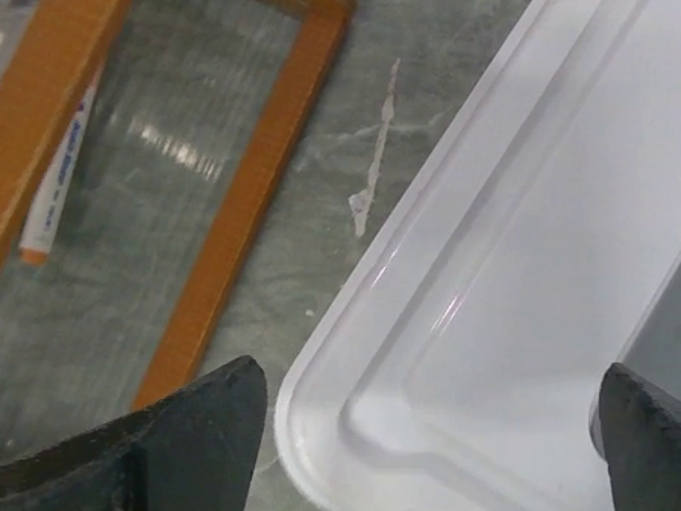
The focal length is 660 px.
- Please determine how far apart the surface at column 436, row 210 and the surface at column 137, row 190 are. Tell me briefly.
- Just about 21.0 centimetres.
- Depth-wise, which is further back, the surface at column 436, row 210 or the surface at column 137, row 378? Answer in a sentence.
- The surface at column 137, row 378 is further away.
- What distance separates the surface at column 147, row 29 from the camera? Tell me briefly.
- Approximately 38.2 centimetres.
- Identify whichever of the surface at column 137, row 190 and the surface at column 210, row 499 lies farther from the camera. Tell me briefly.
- Probably the surface at column 137, row 190.
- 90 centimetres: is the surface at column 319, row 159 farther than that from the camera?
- No
